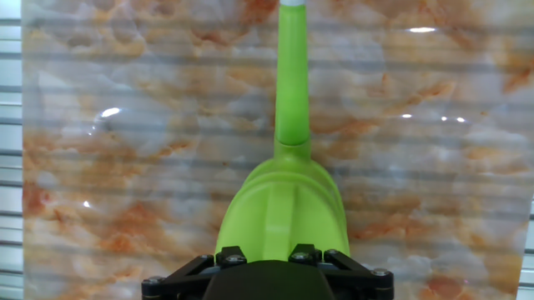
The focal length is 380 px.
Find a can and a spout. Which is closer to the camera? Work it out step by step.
Can: pixel (283, 207), depth ≈ 28.1 cm
Spout: pixel (291, 83), depth ≈ 32.7 cm
Compare the depths: 28.1 < 32.7
Closer: can
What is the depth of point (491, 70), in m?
0.403
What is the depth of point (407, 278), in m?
0.441
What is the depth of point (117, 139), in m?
0.460
